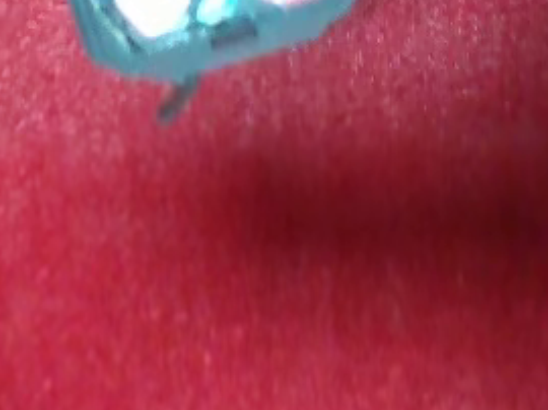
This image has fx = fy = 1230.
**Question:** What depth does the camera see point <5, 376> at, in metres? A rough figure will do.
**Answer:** 0.27 m

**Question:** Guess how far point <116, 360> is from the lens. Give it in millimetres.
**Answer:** 274 mm

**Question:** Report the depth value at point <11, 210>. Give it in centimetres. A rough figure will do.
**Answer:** 26 cm

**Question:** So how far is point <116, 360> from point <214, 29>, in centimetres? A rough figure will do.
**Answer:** 12 cm

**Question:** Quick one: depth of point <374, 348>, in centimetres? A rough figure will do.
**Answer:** 28 cm

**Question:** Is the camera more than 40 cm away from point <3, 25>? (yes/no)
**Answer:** no

